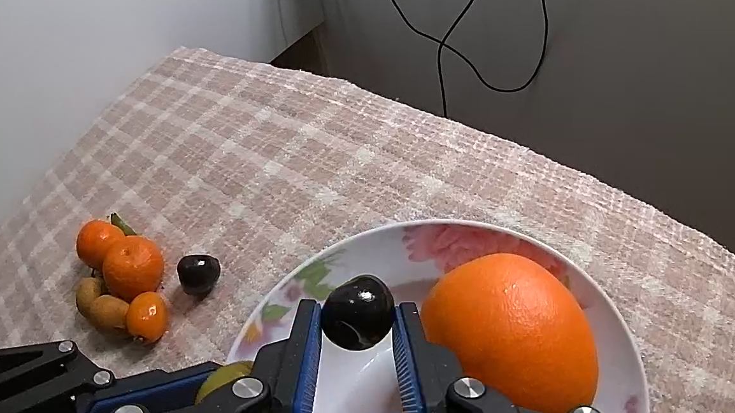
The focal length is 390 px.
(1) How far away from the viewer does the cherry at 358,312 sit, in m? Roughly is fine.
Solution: 0.11 m
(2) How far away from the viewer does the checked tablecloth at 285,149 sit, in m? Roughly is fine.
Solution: 0.27 m
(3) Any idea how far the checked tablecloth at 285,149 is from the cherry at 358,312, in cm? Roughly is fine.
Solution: 18 cm
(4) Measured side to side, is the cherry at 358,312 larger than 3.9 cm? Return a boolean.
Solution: false
